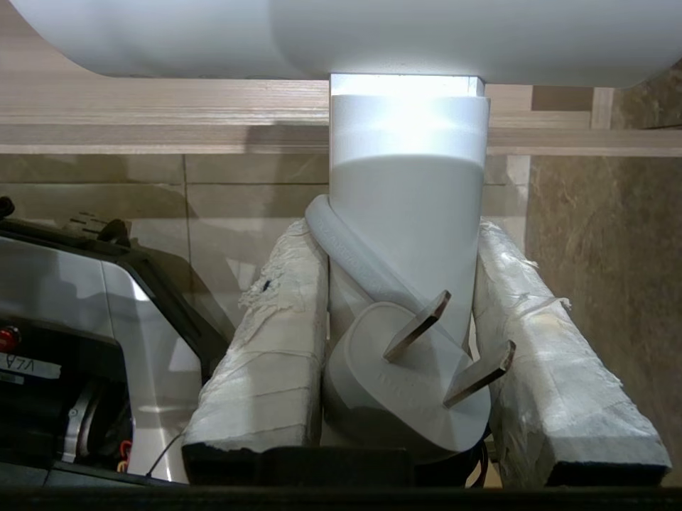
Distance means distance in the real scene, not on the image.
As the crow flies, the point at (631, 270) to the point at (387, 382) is 0.510 m.
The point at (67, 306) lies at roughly 0.536 m from the camera.
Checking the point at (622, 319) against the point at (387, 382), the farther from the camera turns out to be the point at (622, 319).
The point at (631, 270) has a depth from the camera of 0.491 m.
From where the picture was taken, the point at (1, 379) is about 0.549 m away.
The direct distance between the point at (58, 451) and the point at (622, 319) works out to 0.710 m.
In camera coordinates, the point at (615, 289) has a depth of 0.520 m.
